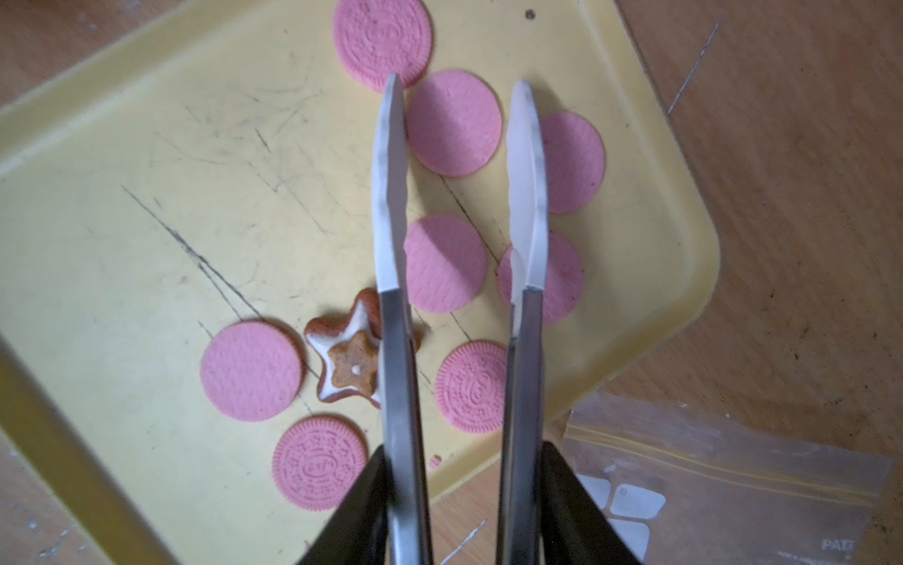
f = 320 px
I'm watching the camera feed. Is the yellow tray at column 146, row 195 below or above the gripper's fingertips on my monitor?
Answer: Above.
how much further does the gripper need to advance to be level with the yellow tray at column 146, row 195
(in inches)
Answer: About 2.8 inches.
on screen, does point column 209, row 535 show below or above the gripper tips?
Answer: Below.
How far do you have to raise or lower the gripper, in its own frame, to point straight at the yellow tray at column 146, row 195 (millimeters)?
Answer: Up 57 millimeters.
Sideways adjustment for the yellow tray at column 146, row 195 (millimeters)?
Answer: Left 134 millimeters.
